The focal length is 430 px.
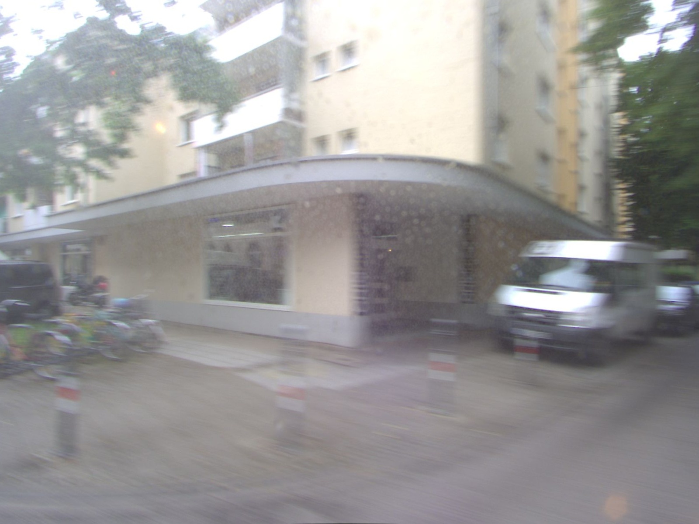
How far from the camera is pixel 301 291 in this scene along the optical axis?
9.36 meters

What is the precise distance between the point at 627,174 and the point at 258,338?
26614 millimetres

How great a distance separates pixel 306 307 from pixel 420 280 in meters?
4.47

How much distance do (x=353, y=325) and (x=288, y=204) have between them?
3099 millimetres

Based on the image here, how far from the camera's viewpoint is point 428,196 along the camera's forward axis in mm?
8738

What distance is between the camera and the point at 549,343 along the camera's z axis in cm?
777

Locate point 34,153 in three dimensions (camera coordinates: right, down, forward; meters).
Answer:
(-5.75, -1.91, 7.78)

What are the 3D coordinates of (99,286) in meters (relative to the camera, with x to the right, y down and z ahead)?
(-9.69, 0.91, 16.46)

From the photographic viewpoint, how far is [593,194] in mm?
25193

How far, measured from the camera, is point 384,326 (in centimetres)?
1120

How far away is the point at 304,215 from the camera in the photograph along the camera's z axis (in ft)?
30.6

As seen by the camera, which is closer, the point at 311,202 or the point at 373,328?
the point at 311,202

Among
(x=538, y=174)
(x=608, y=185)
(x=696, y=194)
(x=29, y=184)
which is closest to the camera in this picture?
(x=29, y=184)

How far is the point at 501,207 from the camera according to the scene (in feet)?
33.0

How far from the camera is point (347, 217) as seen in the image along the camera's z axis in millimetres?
8591

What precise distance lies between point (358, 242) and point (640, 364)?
19.7ft

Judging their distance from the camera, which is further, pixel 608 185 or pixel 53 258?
pixel 608 185

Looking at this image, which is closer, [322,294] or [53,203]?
[322,294]

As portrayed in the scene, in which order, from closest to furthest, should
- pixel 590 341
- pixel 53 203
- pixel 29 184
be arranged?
pixel 590 341
pixel 29 184
pixel 53 203

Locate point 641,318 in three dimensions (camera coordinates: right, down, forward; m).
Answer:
(6.30, 1.17, 9.33)

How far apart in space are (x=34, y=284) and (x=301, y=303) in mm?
7715

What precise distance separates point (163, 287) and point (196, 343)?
475 cm

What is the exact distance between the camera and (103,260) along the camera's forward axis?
18633mm
